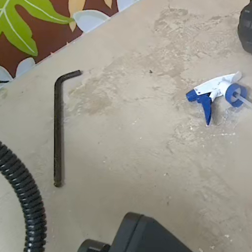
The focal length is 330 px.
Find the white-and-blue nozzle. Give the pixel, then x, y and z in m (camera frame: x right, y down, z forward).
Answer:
(216,94), at (0.134, -0.044, 0.480)

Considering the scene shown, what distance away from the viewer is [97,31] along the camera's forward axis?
68.1cm

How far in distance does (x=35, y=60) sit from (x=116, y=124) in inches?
11.36

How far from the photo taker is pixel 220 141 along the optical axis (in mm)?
447

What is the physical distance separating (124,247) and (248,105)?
33.8 centimetres

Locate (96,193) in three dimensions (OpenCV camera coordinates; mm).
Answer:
(-31, 81, 476)

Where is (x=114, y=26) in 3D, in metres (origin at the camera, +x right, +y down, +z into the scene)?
(-0.018, -0.183, 0.674)

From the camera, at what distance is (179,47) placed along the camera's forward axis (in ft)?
1.911

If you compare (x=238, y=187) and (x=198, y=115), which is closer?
(x=238, y=187)

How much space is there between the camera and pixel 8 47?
0.696 meters

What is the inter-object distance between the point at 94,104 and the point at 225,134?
221 millimetres

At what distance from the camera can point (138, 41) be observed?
626mm

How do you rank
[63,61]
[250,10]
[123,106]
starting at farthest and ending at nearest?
[63,61]
[123,106]
[250,10]

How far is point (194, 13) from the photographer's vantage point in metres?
0.622

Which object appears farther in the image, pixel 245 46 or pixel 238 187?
pixel 245 46

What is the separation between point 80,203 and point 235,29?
1.189 ft

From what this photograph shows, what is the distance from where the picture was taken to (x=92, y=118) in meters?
0.552

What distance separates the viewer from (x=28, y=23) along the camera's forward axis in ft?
2.263
